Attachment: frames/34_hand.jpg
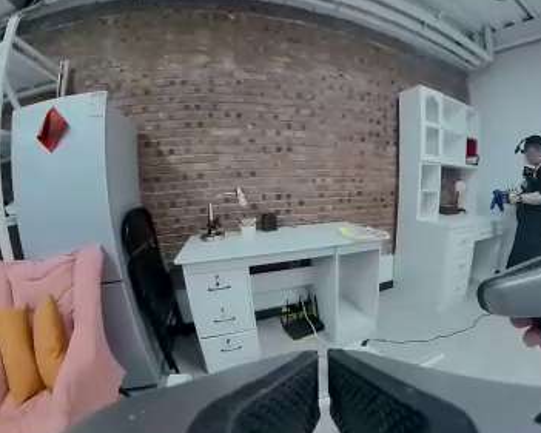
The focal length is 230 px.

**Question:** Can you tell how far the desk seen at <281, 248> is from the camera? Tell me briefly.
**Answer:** 124 cm, roughly.

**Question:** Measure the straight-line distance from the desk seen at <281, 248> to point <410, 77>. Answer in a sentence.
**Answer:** My estimate is 212 cm.

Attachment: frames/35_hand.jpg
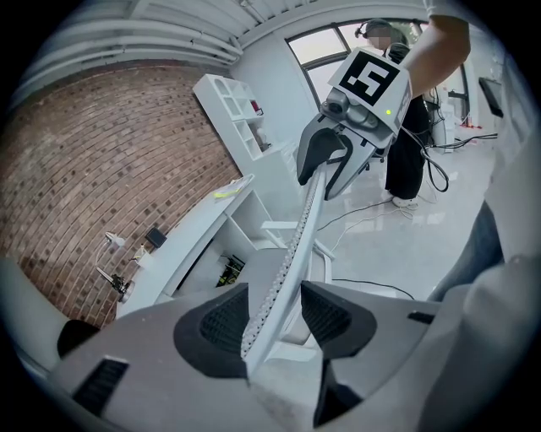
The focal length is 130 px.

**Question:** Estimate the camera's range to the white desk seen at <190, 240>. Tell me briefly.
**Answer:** Roughly 55 cm.

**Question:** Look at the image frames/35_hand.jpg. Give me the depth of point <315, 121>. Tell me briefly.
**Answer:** Estimated at 15 cm.

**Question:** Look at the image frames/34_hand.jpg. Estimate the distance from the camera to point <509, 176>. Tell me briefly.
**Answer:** About 162 cm.

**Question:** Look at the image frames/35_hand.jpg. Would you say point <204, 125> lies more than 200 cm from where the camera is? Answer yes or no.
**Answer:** No.

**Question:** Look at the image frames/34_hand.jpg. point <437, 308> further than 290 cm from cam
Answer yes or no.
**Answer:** No.

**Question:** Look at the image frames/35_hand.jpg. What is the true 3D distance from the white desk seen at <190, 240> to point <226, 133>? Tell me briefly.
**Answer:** Around 129 cm, point to point.

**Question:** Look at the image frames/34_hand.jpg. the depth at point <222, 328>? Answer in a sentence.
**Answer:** I'd estimate 122 cm.

